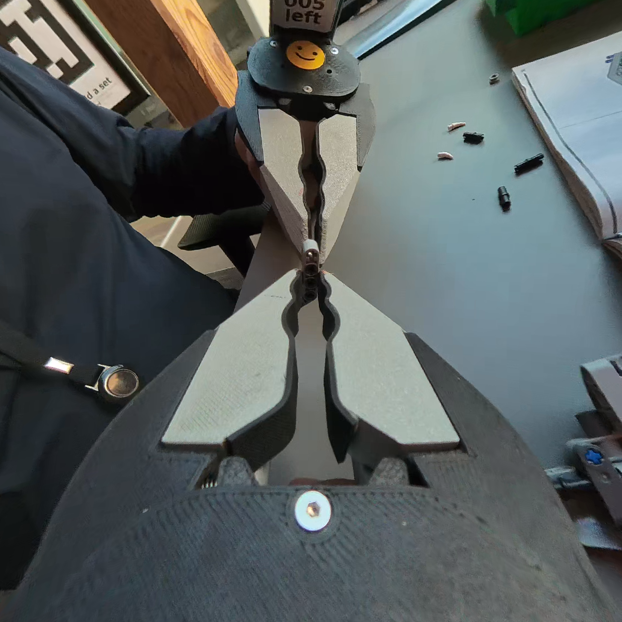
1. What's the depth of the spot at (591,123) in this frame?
Estimated at 18.5 cm.
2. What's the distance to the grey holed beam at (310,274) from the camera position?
I'd estimate 14.6 cm.
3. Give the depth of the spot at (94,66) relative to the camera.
Estimated at 56.8 cm.
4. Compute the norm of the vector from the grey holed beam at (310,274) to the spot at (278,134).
Close to 9.8 cm.
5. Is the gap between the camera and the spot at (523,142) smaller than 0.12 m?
nope
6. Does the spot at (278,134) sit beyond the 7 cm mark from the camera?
yep
